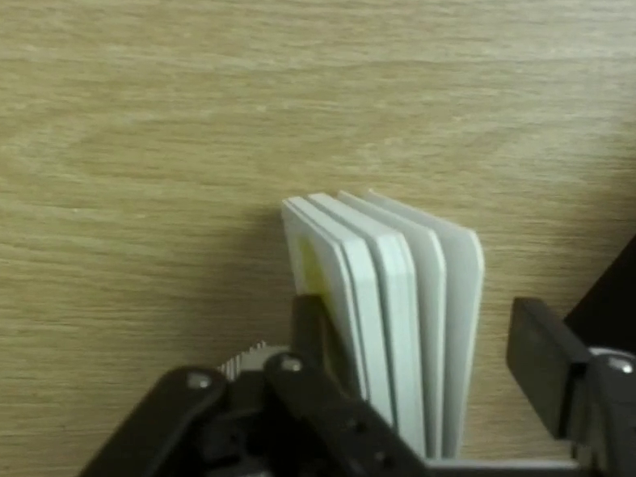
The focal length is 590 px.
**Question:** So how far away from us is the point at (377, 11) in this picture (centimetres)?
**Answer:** 20.9 centimetres

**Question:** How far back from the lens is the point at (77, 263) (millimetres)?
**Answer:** 210 millimetres

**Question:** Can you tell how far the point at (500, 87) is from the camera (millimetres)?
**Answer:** 220 millimetres

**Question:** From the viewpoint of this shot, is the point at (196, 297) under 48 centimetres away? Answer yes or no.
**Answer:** Yes

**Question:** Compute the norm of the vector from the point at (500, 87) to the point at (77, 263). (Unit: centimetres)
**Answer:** 16.6 centimetres

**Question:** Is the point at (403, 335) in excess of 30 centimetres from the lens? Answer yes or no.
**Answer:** No

